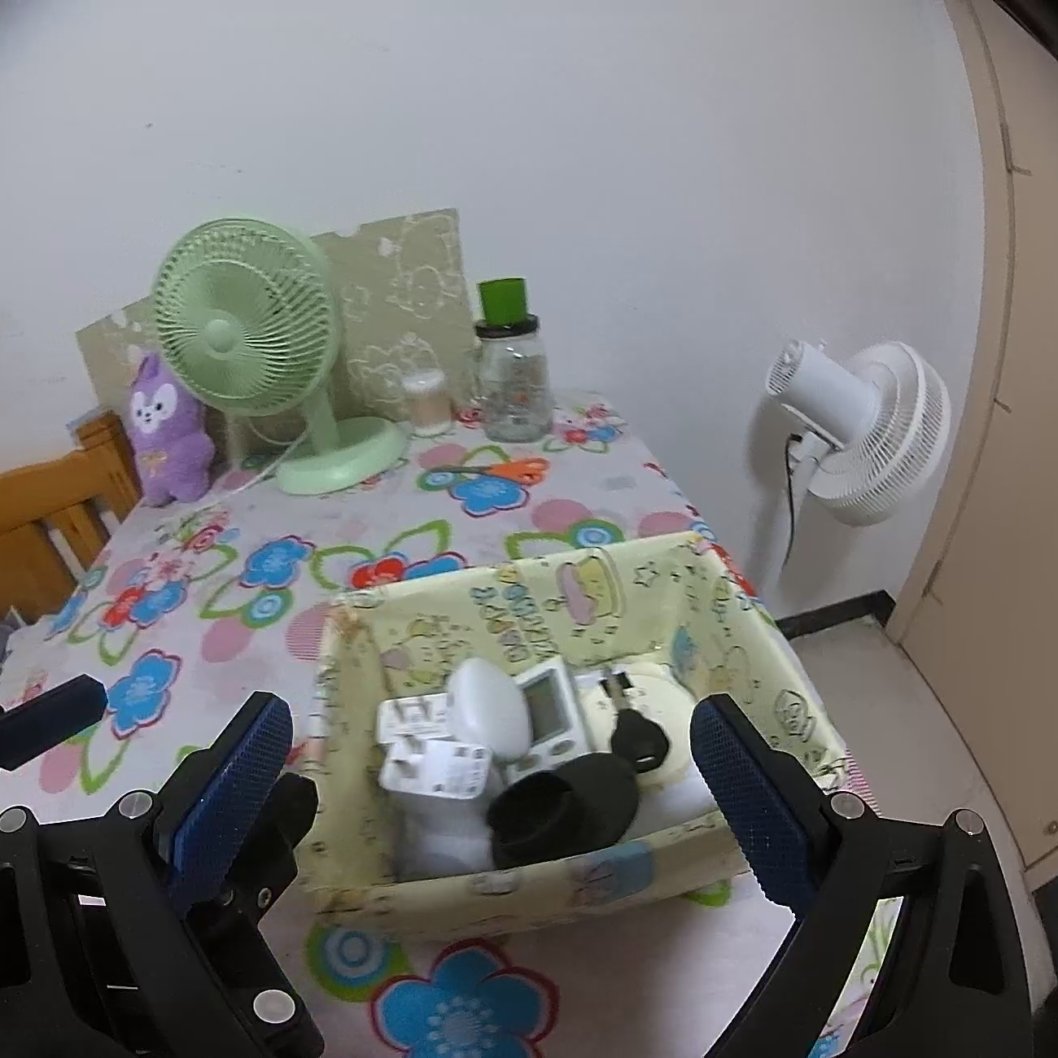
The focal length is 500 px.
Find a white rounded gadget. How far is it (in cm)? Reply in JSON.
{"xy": [487, 703], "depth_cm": 22.1}
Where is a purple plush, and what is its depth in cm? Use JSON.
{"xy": [170, 442], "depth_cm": 54.8}
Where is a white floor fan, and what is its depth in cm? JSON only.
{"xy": [876, 413], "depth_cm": 50.5}
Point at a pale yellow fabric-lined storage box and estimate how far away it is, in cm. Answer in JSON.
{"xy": [663, 596], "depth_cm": 26.3}
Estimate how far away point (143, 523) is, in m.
0.568
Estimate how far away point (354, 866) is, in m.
0.157
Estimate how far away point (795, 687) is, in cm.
16.5
